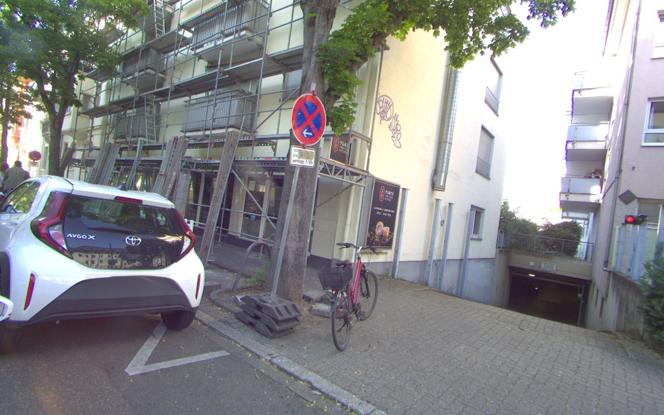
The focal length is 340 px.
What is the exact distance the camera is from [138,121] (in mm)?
14549

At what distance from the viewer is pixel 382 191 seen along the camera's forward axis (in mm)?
7960

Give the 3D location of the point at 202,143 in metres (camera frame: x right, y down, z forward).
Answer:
(-3.98, -2.14, 10.35)

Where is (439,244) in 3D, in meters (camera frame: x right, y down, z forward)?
(3.57, 0.91, 11.53)

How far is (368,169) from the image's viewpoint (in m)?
7.13

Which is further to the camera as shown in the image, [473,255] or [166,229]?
[473,255]

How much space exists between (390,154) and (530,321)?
16410 millimetres

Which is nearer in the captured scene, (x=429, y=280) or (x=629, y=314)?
(x=629, y=314)

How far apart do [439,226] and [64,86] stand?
16.2 m

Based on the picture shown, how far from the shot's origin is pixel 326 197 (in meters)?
8.41

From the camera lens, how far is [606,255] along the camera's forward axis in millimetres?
12672

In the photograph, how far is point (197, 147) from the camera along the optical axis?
11551 mm

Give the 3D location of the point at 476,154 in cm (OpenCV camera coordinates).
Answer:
(558, -234, 1337)

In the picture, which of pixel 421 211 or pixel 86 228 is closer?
pixel 86 228

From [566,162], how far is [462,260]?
14.1m

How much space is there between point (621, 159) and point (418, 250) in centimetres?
738

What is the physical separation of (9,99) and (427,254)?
30201 mm

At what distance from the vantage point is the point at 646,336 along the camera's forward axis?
5519mm

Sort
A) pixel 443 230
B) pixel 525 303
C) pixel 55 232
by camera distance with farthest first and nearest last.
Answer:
1. pixel 525 303
2. pixel 443 230
3. pixel 55 232

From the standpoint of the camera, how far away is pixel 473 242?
1422cm

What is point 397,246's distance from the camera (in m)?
8.90

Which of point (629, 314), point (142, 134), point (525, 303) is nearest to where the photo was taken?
point (629, 314)

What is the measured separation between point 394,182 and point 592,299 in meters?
14.6
